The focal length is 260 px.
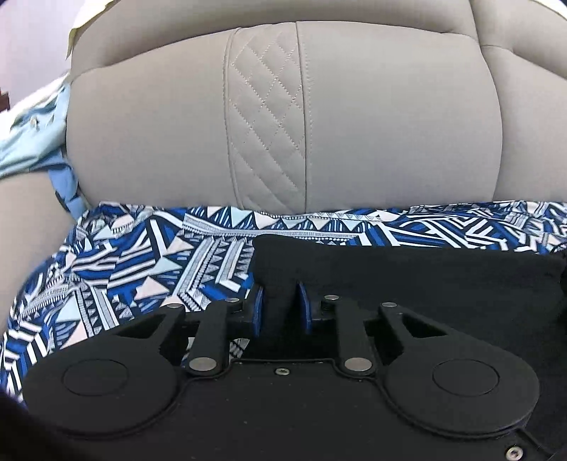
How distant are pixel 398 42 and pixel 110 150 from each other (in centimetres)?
40.3

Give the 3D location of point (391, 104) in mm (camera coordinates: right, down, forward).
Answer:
(120, -132, 256)

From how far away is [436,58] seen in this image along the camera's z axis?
24.3 centimetres

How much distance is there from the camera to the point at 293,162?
28.1 cm

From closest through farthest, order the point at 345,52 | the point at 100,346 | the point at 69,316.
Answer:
the point at 100,346 → the point at 69,316 → the point at 345,52

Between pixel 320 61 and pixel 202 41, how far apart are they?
0.15 meters

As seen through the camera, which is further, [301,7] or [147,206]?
[147,206]

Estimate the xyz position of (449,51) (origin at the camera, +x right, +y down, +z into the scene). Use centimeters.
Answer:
(22.2, -22.8, 24.3)

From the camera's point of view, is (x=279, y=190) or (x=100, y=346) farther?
(x=279, y=190)

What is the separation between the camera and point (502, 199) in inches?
11.83

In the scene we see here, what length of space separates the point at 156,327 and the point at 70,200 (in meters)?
0.36

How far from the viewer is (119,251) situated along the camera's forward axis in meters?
0.26

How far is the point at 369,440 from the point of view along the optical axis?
0.04 metres

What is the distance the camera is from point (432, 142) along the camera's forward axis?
0.27 meters

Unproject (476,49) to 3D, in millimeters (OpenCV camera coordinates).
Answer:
(289, -259, 247)

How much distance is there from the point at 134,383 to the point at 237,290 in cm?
15.1

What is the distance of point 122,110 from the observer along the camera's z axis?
0.936ft

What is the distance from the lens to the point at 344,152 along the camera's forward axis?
0.28 m

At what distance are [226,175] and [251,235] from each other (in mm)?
76

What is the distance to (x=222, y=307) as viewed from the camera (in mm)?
95

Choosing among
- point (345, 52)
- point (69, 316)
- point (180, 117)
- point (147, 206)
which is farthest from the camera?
point (147, 206)

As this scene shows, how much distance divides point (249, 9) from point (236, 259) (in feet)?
0.99

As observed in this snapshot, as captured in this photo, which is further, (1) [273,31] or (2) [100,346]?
(1) [273,31]
